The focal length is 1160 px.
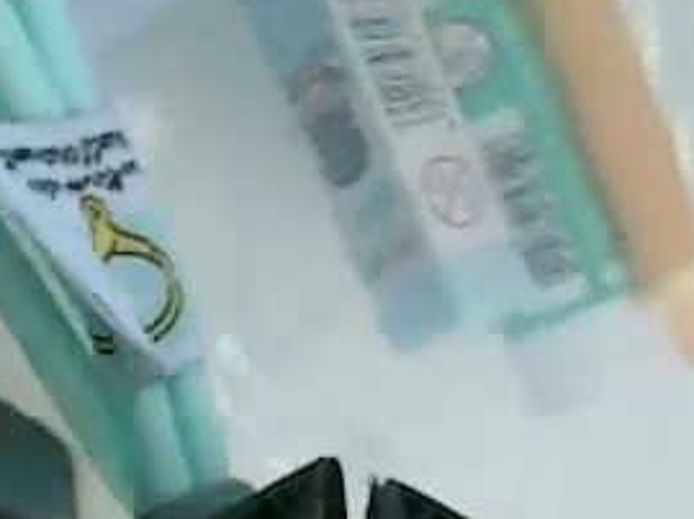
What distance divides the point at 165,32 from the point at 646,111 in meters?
0.094

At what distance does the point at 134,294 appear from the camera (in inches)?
4.72

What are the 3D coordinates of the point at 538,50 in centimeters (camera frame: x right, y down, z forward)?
(3.7, -4.0, 22.4)

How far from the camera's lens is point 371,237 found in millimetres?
233

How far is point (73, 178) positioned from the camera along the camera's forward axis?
0.114 metres

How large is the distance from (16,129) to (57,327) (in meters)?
0.022

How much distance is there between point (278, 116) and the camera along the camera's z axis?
22.8cm

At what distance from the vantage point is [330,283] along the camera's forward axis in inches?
9.26

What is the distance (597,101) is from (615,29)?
1.4 centimetres

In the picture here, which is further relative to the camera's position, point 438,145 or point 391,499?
point 438,145

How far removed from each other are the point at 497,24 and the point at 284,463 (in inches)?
3.93

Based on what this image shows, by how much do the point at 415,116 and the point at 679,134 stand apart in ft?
0.172

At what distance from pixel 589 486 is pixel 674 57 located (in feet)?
0.299

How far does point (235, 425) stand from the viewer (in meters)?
0.242

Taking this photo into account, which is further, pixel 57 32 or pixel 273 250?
pixel 273 250

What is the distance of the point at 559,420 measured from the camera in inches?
9.51

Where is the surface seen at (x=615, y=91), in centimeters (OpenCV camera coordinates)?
(5.2, -3.3, 22.6)

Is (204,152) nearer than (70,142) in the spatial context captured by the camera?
No

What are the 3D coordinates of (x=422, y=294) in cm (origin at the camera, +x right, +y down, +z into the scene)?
(1.5, 0.7, 23.5)

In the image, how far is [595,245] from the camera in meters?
0.233

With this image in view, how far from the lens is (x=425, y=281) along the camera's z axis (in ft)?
0.771
